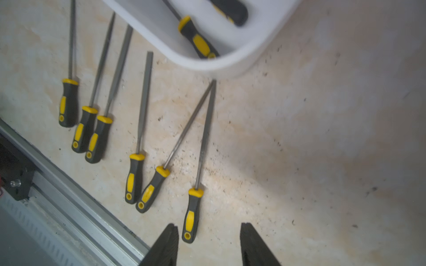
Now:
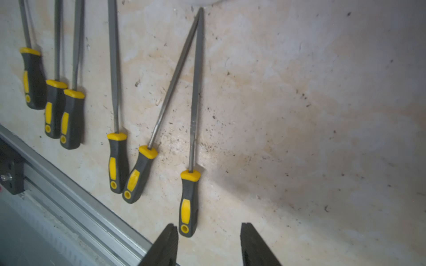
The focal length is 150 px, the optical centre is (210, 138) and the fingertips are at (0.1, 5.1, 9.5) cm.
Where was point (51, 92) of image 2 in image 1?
[85, 116]
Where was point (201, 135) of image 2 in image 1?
[206, 162]
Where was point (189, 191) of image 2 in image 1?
[194, 204]
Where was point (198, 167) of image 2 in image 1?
[202, 186]
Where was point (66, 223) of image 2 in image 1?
[68, 230]
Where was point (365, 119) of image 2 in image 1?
[315, 162]
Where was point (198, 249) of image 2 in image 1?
[195, 255]
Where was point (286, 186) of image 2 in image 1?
[266, 204]
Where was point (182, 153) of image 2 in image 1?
[190, 174]
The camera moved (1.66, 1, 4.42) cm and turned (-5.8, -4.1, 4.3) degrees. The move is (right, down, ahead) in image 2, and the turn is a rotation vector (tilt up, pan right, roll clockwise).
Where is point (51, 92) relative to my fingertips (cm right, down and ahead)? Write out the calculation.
Match in image 1: (85, 116)
Lens distortion: small
With the camera's turn undone = (85, 116) rotated by (5.8, 4.1, -4.3) degrees = (99, 111)
Parallax in x = 99 - 51 = 48 px
Pixels from centre = 99 - 210 = -111 px
Depth = (focal length * move right - pixels from centre * move ahead) / parallax = (150 * 1.66 - (-111) * 4.42) / 48 = (249 - (-490.62)) / 48 = 739.62 / 48 = 15.4 cm
Right of the camera: about -16.4 cm
Down from the camera: about -4.4 cm
From the fingertips = (right, down, depth) - fingertips = (-16.4, -4.4, 15.4) - (0.1, 5.1, 9.5) = (-16.5, -9.5, 5.9) cm
Between the fingers? no
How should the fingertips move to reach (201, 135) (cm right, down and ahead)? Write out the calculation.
Match in image 1: (206, 162)
Lens distortion: small
With the camera's turn undone = (206, 162) rotated by (5.8, 4.1, -4.3) degrees = (218, 146)
Parallax in x = 218 - 201 = 17 px
Pixels from centre = 218 - 210 = 8 px
Depth = (focal length * move right - pixels from centre * move ahead) / parallax = (150 * 1.66 - 8 * 4.42) / 17 = (249 - 35.36) / 17 = 213.64 / 17 = 12.6 cm
Right of the camera = (x - centre x) * depth / focal length = (201 - 210) * 12.6 / 150 = -0.8 cm
Down from the camera = (y - centre y) * depth / focal length = (135 - 138) * 12.6 / 150 = -0.3 cm
From the fingertips = (right, down, depth) - fingertips = (-0.8, -0.3, 12.6) - (0.1, 5.1, 9.5) = (-0.9, -5.4, 3.1) cm
Between the fingers? no
